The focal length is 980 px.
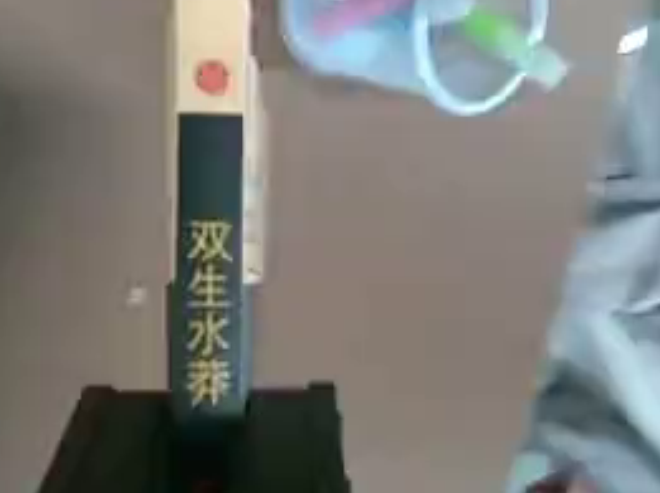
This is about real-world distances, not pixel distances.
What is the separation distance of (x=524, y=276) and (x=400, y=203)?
6.34 inches

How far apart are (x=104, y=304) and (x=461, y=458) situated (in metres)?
0.35

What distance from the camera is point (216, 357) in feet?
0.45

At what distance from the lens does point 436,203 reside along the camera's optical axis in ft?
2.06

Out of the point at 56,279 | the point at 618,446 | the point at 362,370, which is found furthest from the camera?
the point at 618,446

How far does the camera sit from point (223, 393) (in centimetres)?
13.7

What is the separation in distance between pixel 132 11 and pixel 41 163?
8.0cm

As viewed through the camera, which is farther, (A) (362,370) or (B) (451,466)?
(B) (451,466)

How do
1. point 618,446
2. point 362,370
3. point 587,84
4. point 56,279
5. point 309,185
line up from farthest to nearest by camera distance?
point 618,446 > point 587,84 > point 362,370 > point 309,185 > point 56,279

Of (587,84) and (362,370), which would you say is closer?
(362,370)

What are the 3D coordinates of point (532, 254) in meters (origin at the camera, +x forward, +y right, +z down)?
(0.722, 0.145, 0.004)

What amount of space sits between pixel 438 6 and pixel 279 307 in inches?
8.21

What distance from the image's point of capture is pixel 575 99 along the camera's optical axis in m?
0.70

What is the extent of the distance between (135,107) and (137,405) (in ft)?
1.08

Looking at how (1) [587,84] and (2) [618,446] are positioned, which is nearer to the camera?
(1) [587,84]

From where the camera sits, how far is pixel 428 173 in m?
0.61

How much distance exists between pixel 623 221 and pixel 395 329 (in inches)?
15.81

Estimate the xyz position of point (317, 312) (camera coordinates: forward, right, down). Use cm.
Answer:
(58.1, -0.8, 3.7)

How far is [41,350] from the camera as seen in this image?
0.46 metres

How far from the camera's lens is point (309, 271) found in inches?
22.32

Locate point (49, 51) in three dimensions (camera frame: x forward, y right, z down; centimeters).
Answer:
(41.1, -12.2, -8.4)

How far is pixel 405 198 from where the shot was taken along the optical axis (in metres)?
0.60

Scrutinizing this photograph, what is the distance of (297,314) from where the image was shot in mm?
569
